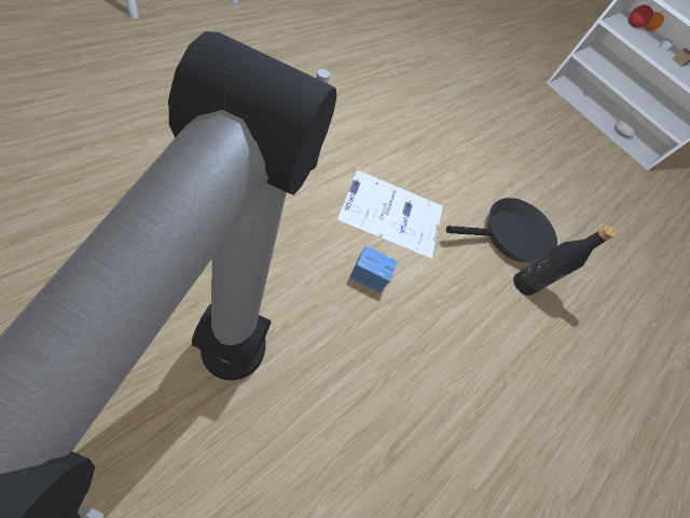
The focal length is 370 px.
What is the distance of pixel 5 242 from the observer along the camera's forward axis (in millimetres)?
802

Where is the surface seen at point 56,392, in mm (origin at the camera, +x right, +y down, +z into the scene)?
(-175, 81, 222)

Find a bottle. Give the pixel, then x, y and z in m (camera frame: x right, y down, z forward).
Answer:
[559, 262], at (0.552, 0.010, 0.944)

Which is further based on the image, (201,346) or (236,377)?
(236,377)

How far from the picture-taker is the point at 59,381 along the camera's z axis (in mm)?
223

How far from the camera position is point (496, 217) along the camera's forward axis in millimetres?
1203

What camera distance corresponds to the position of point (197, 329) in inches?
25.89

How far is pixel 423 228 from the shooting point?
3.642ft

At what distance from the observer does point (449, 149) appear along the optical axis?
1312mm

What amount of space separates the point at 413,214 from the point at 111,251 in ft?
3.165

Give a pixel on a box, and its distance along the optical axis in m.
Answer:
(373, 269), 0.911 m

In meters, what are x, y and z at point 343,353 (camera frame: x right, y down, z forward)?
(-0.004, 0.224, 0.869)

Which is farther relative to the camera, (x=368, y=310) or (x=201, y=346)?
(x=368, y=310)

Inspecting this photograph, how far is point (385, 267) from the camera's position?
0.922 metres

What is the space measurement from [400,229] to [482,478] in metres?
0.653

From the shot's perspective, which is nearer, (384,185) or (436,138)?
(384,185)

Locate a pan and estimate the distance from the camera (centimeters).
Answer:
[515, 230], 119.7 centimeters

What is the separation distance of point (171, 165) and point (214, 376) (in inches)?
24.31

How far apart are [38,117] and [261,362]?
2.896ft

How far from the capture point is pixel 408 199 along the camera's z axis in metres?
1.151
